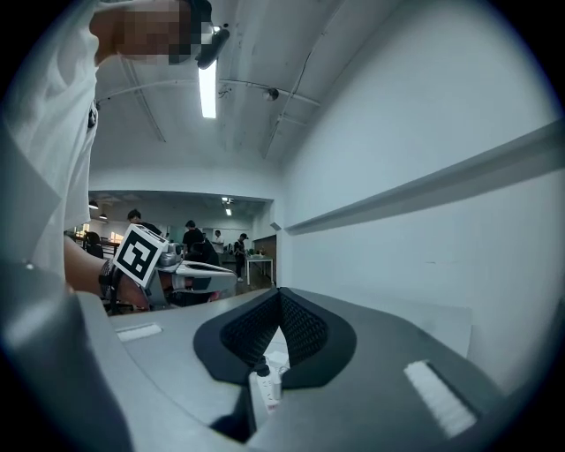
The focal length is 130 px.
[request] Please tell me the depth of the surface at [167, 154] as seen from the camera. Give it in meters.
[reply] 2.300 m.
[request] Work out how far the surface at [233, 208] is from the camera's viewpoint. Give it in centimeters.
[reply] 535.0 cm.
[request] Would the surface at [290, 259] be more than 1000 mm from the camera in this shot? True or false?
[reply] True.
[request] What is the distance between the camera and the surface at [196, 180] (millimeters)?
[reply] 2501 mm.
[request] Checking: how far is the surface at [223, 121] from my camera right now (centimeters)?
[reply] 201.1 cm.
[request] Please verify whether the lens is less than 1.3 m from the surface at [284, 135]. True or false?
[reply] False.
